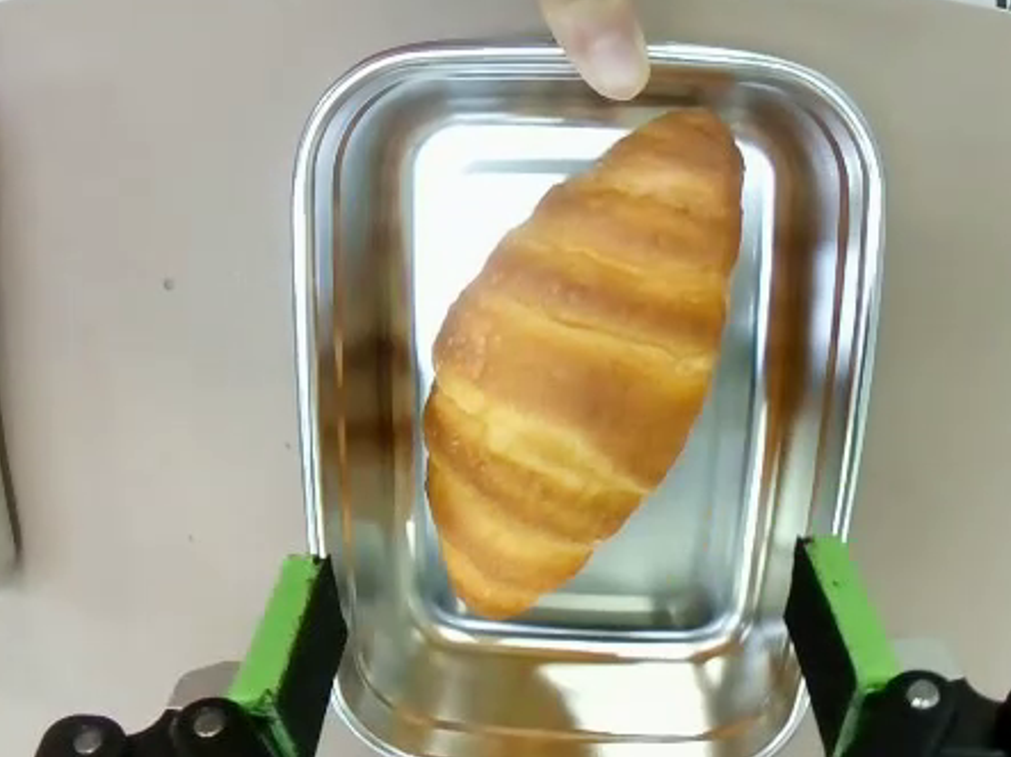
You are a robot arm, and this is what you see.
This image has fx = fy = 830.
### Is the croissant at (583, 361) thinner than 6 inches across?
yes

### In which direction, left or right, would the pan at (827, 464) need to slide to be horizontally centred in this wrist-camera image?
left

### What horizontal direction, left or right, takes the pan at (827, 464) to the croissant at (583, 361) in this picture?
left

